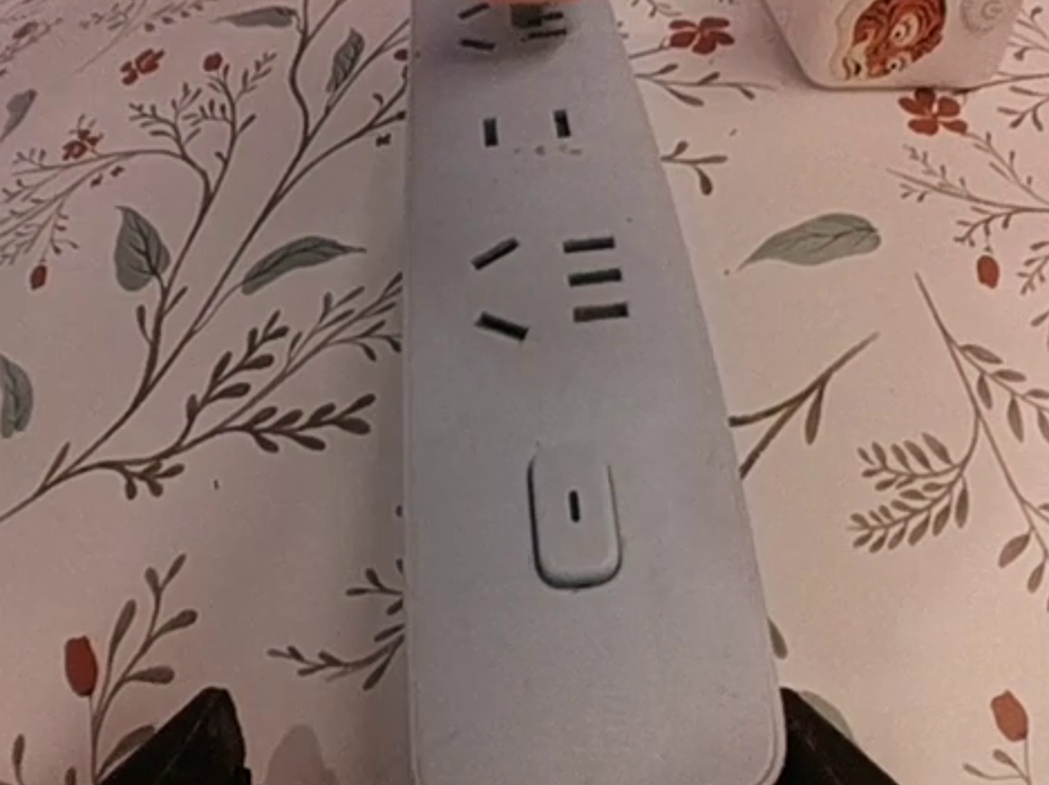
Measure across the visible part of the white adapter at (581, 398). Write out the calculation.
True size ≈ 4.3 cm
Opposite edges: (404, 405), (722, 394)
Apparent size = √((722 - 404)² + (405 - 394)²) = 318 px
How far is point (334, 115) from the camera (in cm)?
18.3
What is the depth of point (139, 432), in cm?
14.0
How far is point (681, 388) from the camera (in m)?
0.100
